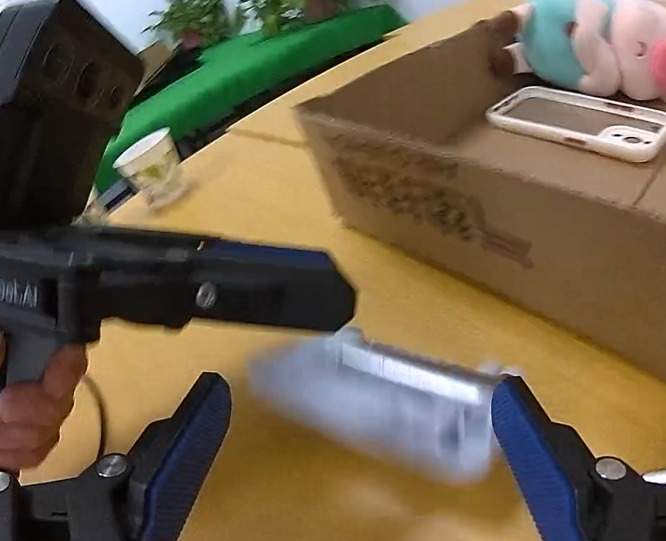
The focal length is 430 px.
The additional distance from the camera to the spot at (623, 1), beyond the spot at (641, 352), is eleven centimetres.
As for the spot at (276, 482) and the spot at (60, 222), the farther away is the spot at (276, 482).
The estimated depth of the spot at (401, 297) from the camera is twenty-four centimetres.
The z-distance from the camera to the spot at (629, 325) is fourteen centimetres.
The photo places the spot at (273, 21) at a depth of one hundred nineteen centimetres.
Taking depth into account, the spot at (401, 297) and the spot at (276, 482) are twelve centimetres apart.
